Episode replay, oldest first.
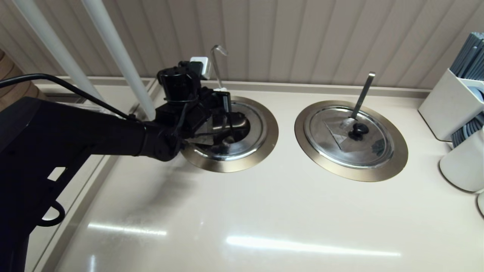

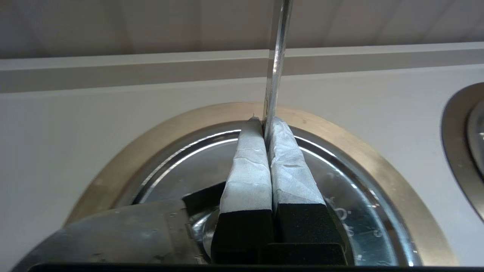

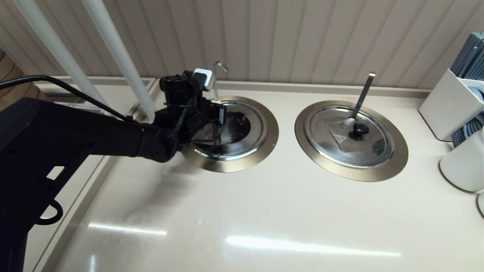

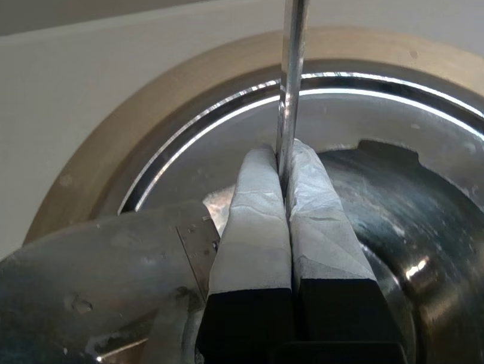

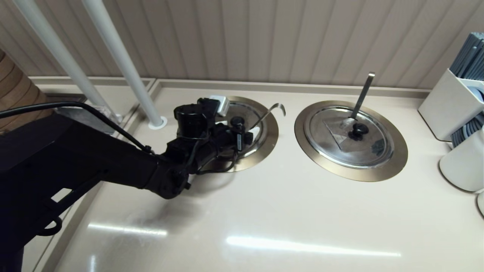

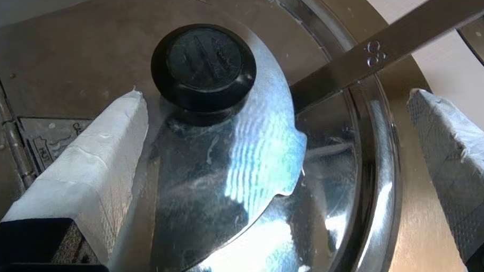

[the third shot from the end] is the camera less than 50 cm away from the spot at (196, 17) yes
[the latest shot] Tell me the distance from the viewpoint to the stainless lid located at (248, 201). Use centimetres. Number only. 15
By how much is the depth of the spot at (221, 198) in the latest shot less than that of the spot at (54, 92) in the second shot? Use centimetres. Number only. 12
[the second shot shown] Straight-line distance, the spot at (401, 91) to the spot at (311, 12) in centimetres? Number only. 16
